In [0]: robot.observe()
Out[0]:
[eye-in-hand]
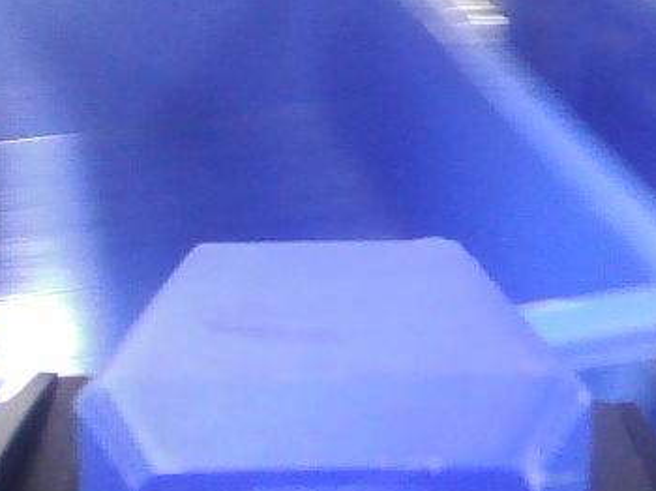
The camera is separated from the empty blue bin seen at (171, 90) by 70 cm.
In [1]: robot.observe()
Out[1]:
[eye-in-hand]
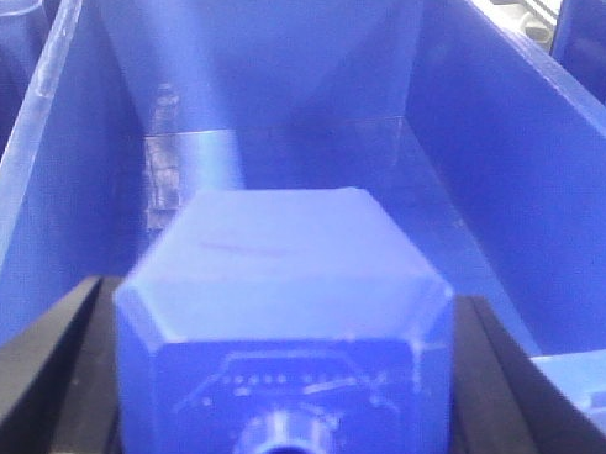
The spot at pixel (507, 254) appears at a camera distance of 47 cm.
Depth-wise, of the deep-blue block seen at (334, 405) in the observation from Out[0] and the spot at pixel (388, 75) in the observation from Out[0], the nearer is the deep-blue block seen at (334, 405) in the observation from Out[0].
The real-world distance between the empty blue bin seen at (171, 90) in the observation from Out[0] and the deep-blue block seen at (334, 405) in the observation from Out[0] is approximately 65 cm.
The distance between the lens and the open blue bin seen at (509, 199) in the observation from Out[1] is 47 cm.
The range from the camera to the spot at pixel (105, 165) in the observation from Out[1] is 51 cm.
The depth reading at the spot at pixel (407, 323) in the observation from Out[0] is 9 cm.
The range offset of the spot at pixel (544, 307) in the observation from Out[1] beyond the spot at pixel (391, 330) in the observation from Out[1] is 36 cm.
